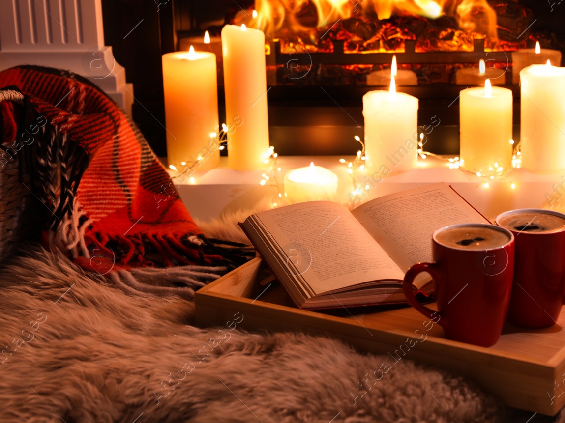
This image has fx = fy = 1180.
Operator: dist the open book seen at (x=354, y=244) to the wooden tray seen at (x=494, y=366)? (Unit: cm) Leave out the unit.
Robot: 21.9
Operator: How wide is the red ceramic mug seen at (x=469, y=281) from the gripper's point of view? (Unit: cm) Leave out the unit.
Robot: 10.9
